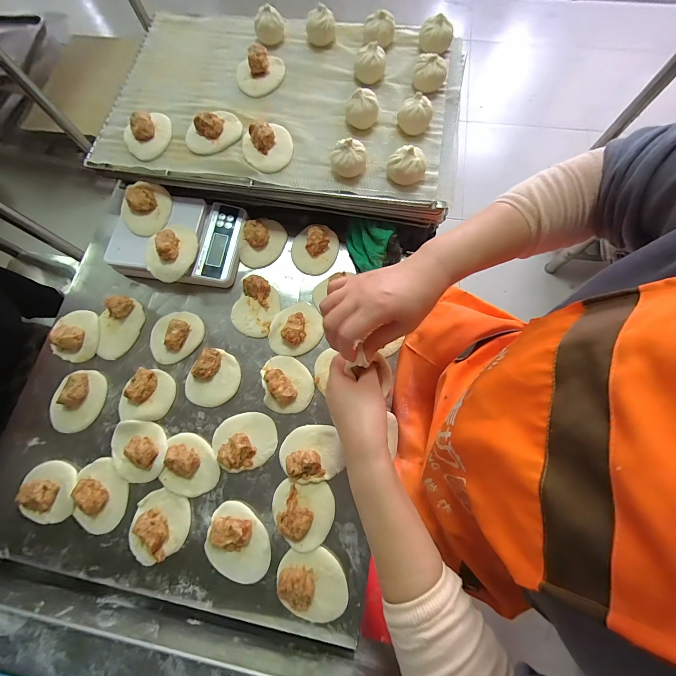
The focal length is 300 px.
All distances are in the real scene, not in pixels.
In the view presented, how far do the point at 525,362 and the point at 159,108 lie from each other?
721 mm

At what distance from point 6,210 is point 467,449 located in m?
1.424

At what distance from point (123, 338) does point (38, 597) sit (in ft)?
1.194

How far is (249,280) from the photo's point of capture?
50.6cm

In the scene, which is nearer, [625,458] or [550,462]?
[625,458]

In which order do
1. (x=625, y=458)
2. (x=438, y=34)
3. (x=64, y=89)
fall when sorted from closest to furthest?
1. (x=625, y=458)
2. (x=438, y=34)
3. (x=64, y=89)

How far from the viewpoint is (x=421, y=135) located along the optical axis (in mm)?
508

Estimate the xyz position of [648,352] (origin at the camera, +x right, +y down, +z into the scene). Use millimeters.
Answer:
(192, 9, 185)

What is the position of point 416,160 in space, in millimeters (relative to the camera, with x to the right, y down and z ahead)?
(118, -266, 448)

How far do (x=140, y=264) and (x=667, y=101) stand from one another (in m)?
1.535

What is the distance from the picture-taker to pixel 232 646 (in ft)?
1.240

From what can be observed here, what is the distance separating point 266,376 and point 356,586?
0.315m

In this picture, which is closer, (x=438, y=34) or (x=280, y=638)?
(x=280, y=638)

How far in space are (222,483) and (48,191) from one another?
2.139 meters

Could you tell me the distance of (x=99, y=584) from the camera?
1.389 feet

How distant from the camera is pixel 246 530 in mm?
408

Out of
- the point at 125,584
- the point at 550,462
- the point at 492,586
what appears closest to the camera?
the point at 550,462

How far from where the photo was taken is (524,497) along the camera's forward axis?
0.761 feet

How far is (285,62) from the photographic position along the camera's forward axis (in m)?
0.562

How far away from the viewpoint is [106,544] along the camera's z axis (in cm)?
42.8

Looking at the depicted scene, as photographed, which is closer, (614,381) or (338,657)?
(614,381)

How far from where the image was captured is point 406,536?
0.258 m

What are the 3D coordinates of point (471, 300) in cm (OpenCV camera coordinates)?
(24.8, -7.0, 55.6)
